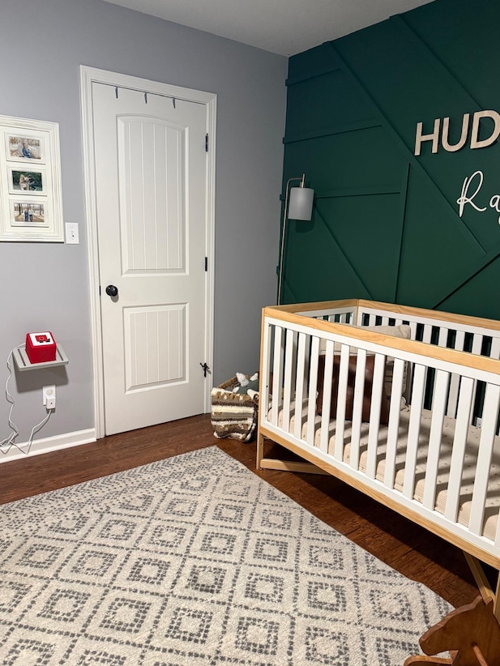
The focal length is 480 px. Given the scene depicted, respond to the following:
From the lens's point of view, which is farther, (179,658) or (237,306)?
(237,306)

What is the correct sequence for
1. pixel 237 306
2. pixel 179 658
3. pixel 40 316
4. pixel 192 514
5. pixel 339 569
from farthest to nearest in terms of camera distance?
pixel 237 306
pixel 40 316
pixel 192 514
pixel 339 569
pixel 179 658

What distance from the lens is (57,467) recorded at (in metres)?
2.52

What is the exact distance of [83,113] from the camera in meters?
2.52

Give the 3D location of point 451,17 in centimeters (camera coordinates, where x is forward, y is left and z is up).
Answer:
(231, -97, 152)

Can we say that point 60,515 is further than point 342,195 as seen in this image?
No

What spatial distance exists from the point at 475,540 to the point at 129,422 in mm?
2089

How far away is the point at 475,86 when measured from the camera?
7.42ft

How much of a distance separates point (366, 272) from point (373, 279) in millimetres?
69

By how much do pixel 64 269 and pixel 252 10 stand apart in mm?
1710

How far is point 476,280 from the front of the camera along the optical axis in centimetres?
234

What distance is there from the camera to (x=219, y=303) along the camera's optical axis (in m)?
3.27

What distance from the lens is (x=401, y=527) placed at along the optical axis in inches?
81.3

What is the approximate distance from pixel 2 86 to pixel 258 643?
2577mm

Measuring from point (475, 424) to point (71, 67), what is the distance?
2.71m

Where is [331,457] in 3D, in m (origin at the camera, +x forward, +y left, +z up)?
(2.07, -0.35, -0.54)

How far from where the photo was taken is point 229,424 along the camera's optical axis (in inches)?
114

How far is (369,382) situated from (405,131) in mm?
1429

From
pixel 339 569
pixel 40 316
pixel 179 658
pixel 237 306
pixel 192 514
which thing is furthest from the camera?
pixel 237 306

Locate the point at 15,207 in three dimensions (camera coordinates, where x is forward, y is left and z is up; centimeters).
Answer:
(240, 117, 63)

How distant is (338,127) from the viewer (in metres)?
2.96

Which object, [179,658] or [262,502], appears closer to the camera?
[179,658]

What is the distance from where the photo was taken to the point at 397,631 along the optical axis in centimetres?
151
